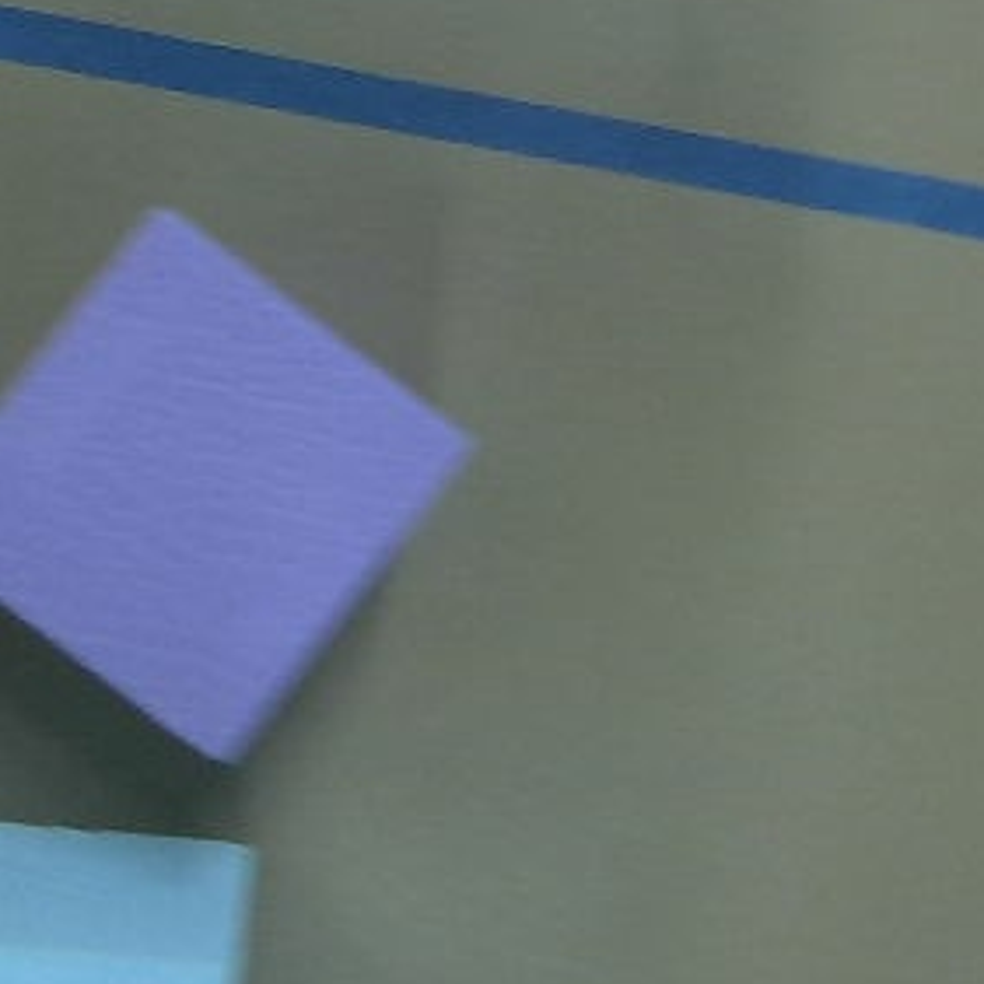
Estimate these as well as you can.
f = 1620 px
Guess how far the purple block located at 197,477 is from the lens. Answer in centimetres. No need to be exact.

around 24 cm

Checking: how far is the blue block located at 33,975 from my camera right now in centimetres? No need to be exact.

around 24 cm

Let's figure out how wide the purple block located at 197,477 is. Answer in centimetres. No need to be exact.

around 6 cm

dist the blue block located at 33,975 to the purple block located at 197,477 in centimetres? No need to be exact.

around 8 cm

